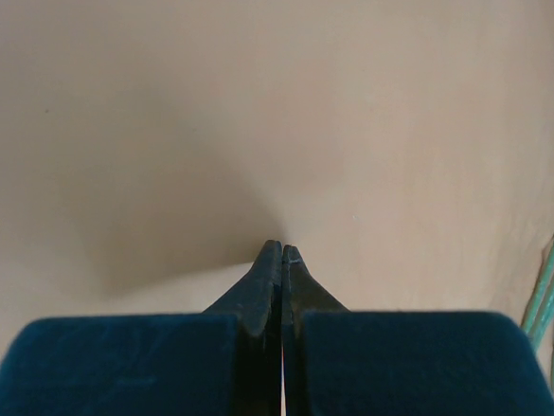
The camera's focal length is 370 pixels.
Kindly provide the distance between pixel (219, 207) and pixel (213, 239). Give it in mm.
13mm
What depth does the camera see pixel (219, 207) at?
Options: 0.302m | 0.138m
0.138m
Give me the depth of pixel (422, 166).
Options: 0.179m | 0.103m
0.179m
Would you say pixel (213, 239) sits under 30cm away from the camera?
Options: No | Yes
Yes
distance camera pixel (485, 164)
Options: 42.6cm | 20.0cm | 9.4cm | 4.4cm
20.0cm
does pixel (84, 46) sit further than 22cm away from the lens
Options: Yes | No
No
